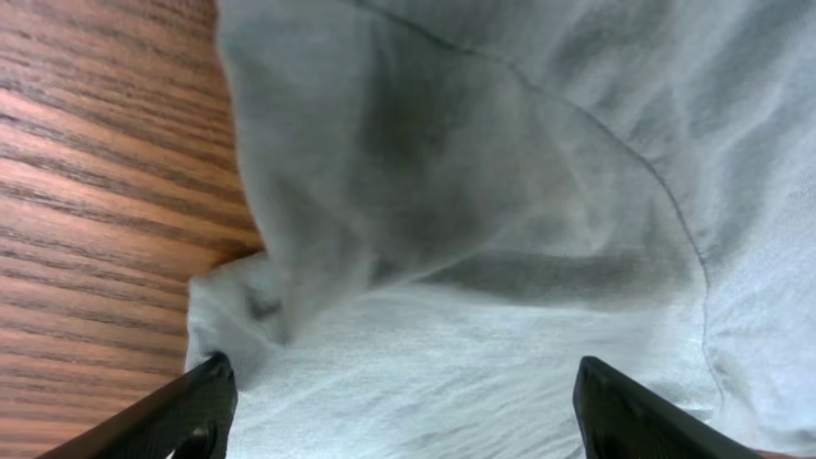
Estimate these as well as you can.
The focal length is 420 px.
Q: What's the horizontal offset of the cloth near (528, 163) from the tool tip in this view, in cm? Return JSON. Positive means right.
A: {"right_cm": 2.4}
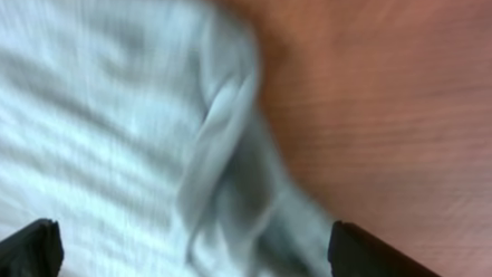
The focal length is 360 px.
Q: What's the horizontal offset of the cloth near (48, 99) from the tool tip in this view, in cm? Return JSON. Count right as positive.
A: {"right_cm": -6.8}
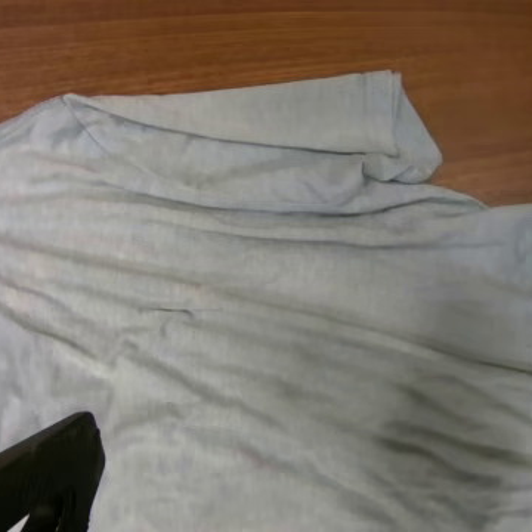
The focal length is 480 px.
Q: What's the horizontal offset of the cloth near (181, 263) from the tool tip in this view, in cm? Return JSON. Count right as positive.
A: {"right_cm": -9.9}
